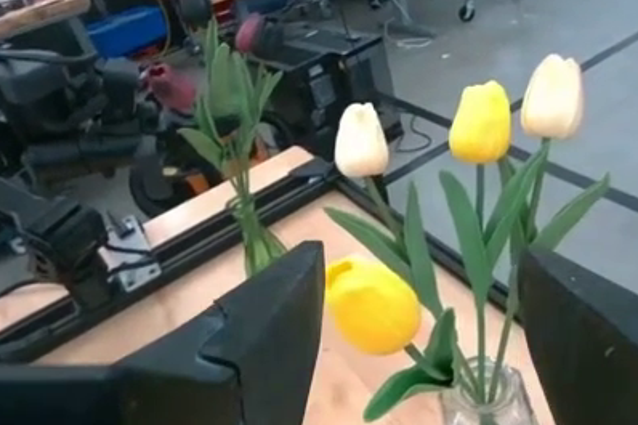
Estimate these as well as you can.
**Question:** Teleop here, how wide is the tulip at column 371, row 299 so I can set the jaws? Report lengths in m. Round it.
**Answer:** roughly 0.03 m

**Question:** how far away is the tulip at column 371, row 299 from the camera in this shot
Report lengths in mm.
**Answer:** roughly 196 mm

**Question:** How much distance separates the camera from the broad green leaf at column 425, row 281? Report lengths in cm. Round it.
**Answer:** roughly 33 cm

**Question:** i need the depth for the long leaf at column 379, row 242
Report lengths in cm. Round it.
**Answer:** roughly 33 cm

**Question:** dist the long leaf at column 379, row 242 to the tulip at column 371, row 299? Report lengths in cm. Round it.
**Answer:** roughly 13 cm

